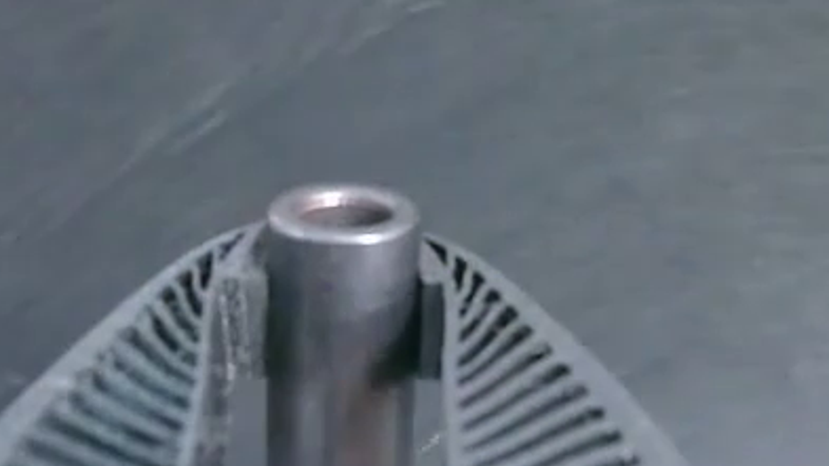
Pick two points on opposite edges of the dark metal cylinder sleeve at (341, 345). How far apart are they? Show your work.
Physical size ~ 2.0 cm
Edge pixels: (264, 345), (416, 345)
Size in the image = 416 - 264 = 152 px
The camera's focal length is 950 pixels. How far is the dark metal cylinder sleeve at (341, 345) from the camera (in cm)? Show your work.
Distance from the camera = focal length * physical size / size in the image = 950 * 2.0 / 152 = 12.5 cm
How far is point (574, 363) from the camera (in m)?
0.102
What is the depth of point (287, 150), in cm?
27.3
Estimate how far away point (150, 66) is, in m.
0.291
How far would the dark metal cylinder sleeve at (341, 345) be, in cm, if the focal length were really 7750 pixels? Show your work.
Distance from the camera = focal length * physical size / size in the image = 7750 * 2.0 / 152 = 102.0 cm
